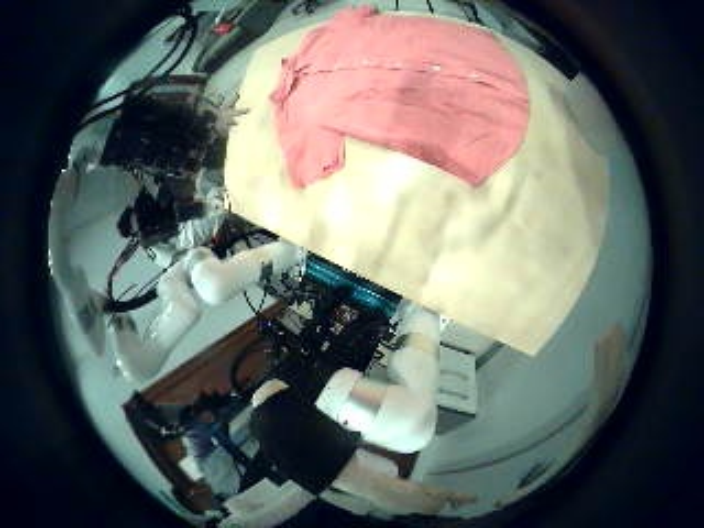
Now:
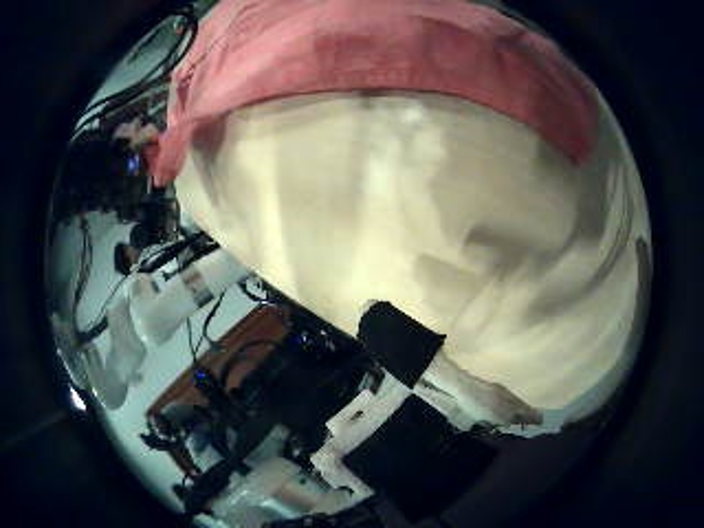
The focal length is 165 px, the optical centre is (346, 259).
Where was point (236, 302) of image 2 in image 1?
[235, 309]
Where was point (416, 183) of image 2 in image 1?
[423, 212]
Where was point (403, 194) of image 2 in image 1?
[419, 215]
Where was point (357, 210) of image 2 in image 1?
[402, 219]
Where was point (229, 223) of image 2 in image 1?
[310, 221]
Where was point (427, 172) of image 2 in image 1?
[427, 208]
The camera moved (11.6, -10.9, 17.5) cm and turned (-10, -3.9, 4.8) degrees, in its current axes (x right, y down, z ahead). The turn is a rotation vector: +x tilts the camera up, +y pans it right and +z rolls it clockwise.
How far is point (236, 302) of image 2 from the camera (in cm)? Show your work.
In image 1: (235, 309)
Lens distortion: too large to triangulate
Estimated depth: about 159.2 cm
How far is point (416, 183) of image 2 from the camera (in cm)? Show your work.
In image 1: (423, 212)
Lens distortion: too large to triangulate
Estimated depth: about 8.7 cm
